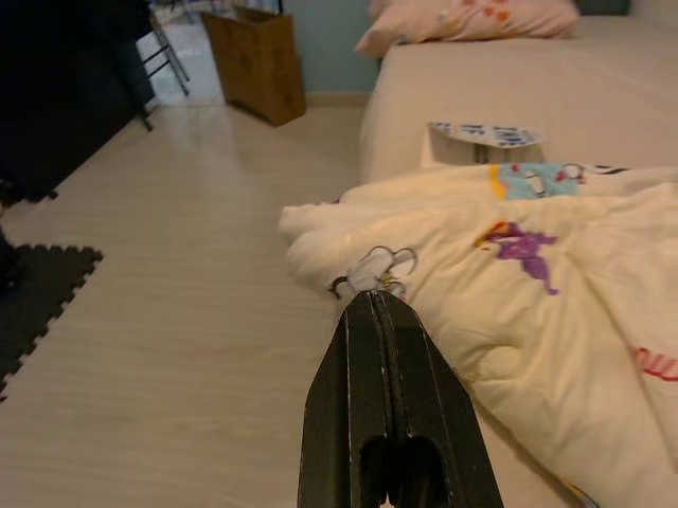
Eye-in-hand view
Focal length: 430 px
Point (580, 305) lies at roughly 42 cm from the camera.
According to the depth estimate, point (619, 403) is 36 cm from the camera.
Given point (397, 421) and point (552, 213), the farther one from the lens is point (552, 213).
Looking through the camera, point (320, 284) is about 54 cm away.
